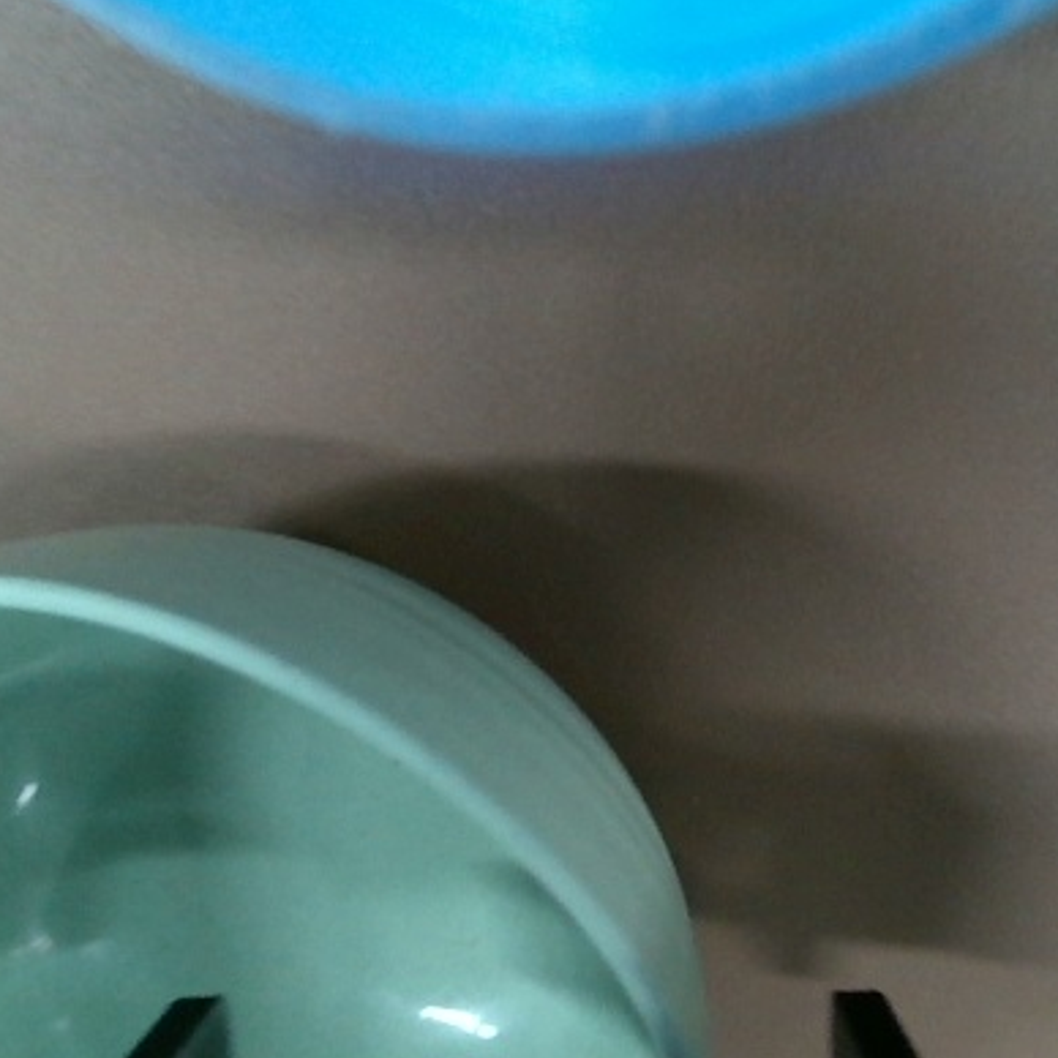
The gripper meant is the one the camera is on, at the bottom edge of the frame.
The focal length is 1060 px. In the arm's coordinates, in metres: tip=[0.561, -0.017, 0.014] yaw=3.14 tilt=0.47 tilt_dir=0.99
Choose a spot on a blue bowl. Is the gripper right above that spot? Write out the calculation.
Blue bowl: at (492, 61)
Where the gripper would land: (559, 947)
Offset right in the image ~ -0.007 m
Offset up in the image ~ 0.130 m
Image right, in the arm's axes = (cos(yaw), sin(yaw)) = (cos(3.14), sin(3.14)) = (-1.000, 0.002)
Image up, in the arm's axes = (-sin(yaw), cos(yaw)) = (-0.002, -1.000)
Move = offset right * image right + offset up * image up = -0.007 * (-1.000, 0.002) + 0.130 * (-0.002, -1.000) = (0.007, -0.130) m
Target = tip + move = (0.561, -0.017) + (0.007, -0.130) = (0.568, -0.147) m
Length of the move = sqrt(0.007**2 + (-0.130)**2) = 0.130 m
Lined up (within 0.02 m)? 0.130 >= 0.02, so no
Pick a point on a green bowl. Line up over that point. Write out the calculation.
Green bowl: at (61, 783)
Where the gripper would land: (559, 947)
Offset right in the image ~ -0.085 m
Offset up in the image ~ 0.023 m
Image right, in the arm's axes = (cos(yaw), sin(yaw)) = (cos(3.14), sin(3.14)) = (-1.000, 0.002)
Image up, in the arm's axes = (-sin(yaw), cos(yaw)) = (-0.002, -1.000)
Move = offset right * image right + offset up * image up = -0.085 * (-1.000, 0.002) + 0.023 * (-0.002, -1.000) = (0.085, -0.023) m
Target = tip + move = (0.561, -0.017) + (0.085, -0.023) = (0.646, -0.040) m
Length of the move = sqrt(0.085**2 + (-0.023)**2) = 0.088 m
Lined up to begin with (within 0.02 m)? 0.088 >= 0.02, so no
